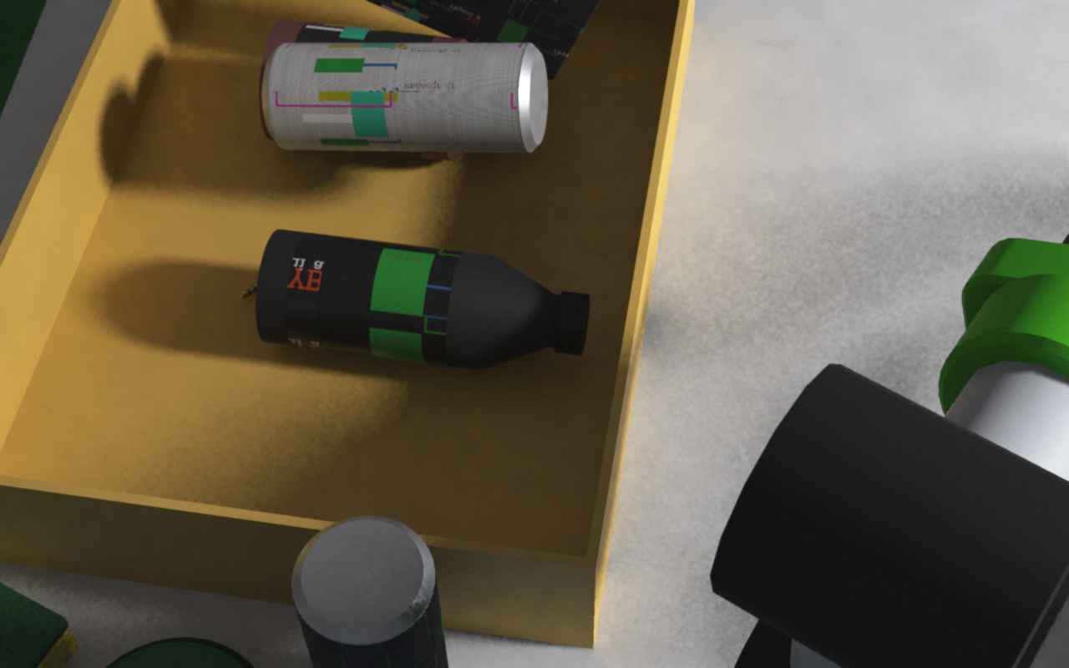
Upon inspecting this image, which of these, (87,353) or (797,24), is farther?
(797,24)

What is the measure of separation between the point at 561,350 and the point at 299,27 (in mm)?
232

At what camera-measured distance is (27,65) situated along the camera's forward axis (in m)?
0.95

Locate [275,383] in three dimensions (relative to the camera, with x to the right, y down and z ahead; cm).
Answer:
(-12.8, 2.4, 81.8)

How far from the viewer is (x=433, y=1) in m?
0.87

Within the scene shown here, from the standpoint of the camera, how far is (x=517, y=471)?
30.94 inches

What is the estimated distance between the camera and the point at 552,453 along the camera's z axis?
2.596 ft

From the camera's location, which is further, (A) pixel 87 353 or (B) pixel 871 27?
(B) pixel 871 27

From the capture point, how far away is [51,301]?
0.83 metres

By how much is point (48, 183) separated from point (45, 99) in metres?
0.14

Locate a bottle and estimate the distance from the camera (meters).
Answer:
(409,302), 0.782 meters

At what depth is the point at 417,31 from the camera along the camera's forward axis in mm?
962

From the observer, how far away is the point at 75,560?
75.0cm

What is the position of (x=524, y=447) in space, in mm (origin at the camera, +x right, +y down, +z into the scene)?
(-5, 54, 794)

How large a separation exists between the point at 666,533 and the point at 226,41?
40.2 cm

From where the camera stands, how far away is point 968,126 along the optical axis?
91.5cm

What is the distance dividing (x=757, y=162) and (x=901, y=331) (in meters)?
0.13

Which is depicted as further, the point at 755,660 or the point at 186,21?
the point at 186,21
